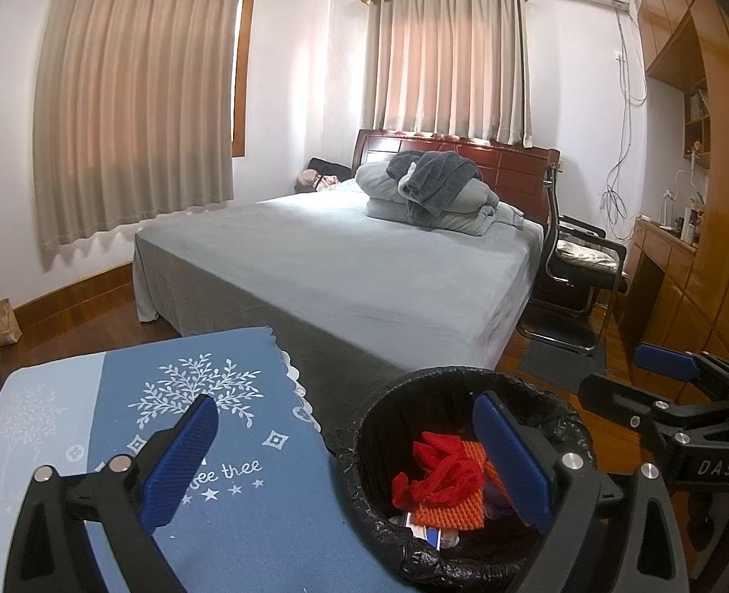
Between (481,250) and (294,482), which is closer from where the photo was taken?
(294,482)

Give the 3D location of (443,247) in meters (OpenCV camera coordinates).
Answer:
(0.323, -0.200, 1.271)

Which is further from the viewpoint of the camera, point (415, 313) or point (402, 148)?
point (402, 148)

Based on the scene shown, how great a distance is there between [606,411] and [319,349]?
682mm

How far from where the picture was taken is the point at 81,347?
46.31 inches

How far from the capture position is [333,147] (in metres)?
2.948

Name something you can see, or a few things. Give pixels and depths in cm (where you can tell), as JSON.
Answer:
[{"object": "red net", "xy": [444, 475]}, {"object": "black bag", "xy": [455, 392], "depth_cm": 46.8}, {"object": "black chair", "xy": [579, 272], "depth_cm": 135.2}, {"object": "grey sheet", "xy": [346, 267], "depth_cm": 99.6}]

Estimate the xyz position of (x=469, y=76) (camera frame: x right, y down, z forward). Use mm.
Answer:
(845, -1721, 1963)

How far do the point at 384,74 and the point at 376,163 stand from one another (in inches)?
52.69

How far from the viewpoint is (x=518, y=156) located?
6.568ft

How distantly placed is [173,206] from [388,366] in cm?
200.4

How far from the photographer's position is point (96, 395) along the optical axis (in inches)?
13.72

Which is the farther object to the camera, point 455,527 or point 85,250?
point 85,250

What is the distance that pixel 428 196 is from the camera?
4.747 ft

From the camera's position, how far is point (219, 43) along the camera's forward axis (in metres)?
1.623

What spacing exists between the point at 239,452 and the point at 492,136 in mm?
2513

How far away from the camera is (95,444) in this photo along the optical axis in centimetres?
27.4

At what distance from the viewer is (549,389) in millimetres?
1171
